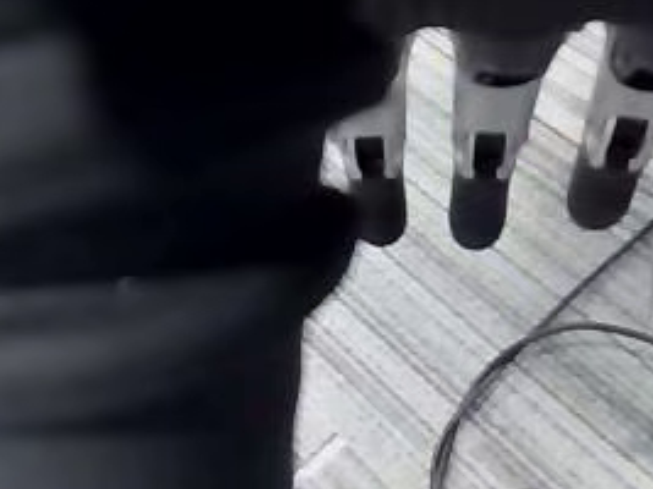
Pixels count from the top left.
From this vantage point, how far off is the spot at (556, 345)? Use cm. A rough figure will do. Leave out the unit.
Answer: 53
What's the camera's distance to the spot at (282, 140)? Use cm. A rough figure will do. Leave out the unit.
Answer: 5
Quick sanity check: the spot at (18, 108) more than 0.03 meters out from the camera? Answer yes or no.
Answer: yes
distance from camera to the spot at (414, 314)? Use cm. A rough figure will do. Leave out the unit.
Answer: 57
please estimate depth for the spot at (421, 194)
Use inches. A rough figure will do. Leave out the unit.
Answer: 25
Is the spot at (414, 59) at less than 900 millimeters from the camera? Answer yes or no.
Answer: yes
